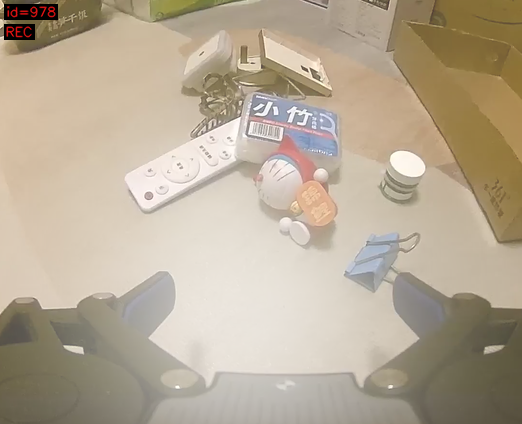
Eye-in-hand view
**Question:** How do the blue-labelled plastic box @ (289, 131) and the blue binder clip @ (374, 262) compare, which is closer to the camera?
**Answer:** the blue binder clip

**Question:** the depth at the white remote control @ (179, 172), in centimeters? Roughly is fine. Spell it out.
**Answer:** twenty-eight centimetres

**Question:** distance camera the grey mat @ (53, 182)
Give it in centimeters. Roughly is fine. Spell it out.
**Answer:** twenty-eight centimetres

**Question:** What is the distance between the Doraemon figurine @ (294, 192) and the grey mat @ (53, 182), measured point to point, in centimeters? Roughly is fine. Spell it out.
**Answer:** twenty-one centimetres

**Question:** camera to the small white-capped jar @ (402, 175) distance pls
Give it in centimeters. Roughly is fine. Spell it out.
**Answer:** twenty-six centimetres

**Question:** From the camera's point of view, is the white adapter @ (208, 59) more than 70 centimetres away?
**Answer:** no

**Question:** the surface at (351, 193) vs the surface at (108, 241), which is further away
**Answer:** the surface at (351, 193)

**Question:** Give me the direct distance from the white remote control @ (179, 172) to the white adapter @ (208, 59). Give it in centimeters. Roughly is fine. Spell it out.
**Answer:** fourteen centimetres

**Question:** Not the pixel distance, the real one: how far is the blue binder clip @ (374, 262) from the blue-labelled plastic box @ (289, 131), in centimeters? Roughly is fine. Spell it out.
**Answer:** twelve centimetres

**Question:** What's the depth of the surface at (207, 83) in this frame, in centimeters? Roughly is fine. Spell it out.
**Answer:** thirty-six centimetres

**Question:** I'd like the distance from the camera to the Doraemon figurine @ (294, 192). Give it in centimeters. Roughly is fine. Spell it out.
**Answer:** twenty-four centimetres

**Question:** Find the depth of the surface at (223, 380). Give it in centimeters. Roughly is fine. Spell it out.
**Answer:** six centimetres

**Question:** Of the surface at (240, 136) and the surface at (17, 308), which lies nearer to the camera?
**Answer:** the surface at (17, 308)

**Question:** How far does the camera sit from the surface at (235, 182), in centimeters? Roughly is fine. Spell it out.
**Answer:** twenty-nine centimetres

